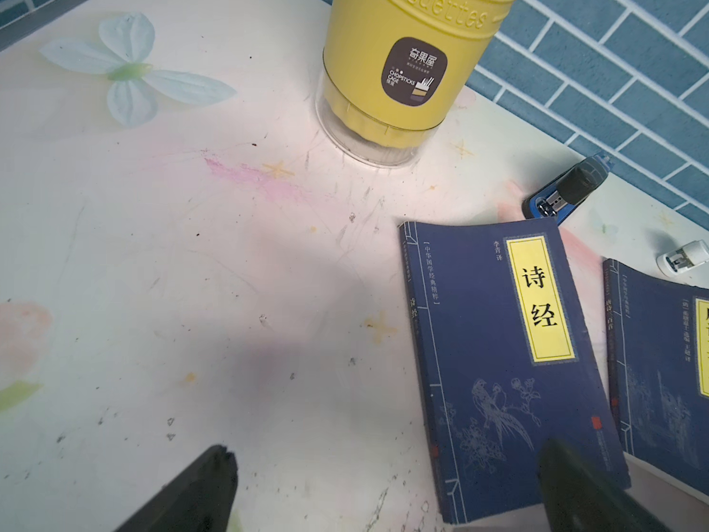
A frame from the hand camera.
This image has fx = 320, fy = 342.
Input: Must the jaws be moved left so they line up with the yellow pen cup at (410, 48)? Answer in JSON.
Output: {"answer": false}
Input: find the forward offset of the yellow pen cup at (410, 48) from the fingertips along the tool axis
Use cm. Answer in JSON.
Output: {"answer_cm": 17}
